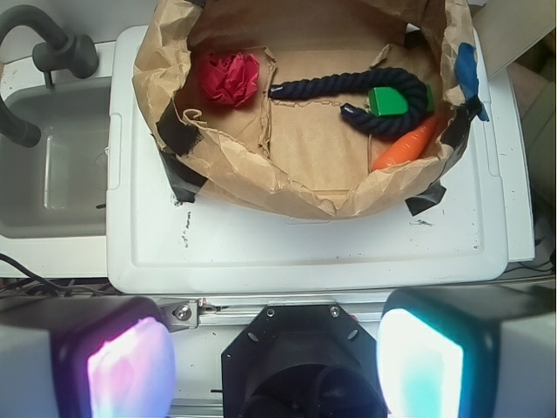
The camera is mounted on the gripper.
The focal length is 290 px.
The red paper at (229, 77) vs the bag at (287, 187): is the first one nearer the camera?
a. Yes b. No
b
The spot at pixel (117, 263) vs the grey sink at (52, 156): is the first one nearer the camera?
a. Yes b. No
a
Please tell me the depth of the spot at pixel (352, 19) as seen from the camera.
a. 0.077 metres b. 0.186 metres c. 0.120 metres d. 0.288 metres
d
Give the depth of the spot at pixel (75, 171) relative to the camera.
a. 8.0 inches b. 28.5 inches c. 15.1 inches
c
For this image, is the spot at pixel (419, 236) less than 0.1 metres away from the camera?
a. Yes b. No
b
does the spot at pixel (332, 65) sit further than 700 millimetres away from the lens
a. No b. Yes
a
